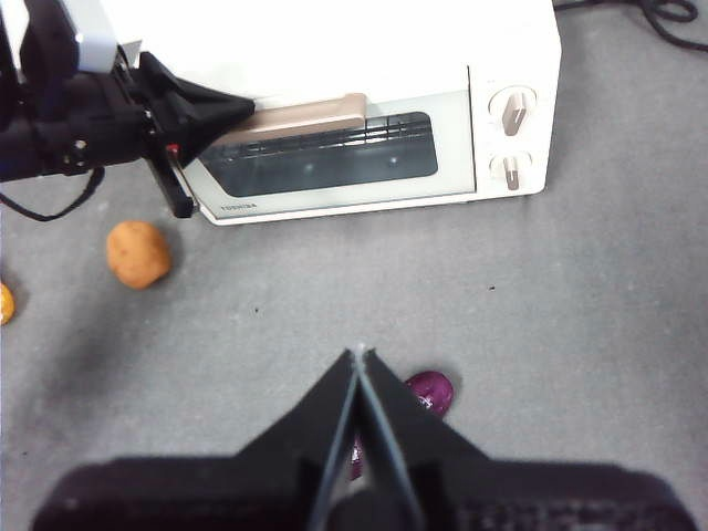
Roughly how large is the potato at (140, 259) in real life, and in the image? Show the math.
Physical size ≈ 7.8 cm
Opposite edges: (117, 224), (155, 280)
Size in the image = sqrt((155 - 117)^2 + (280 - 224)^2) = 68 px
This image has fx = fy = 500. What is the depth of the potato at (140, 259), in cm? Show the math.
Distance = focal length * physical size / size in the image = 500 * 7.8 / 68 = 57.4 cm
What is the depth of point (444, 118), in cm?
41.6
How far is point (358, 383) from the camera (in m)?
0.11
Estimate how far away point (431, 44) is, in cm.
37.5
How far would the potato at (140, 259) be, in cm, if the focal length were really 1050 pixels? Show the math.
Distance = focal length * physical size / size in the image = 1050 * 7.8 / 68 = 120.4 cm
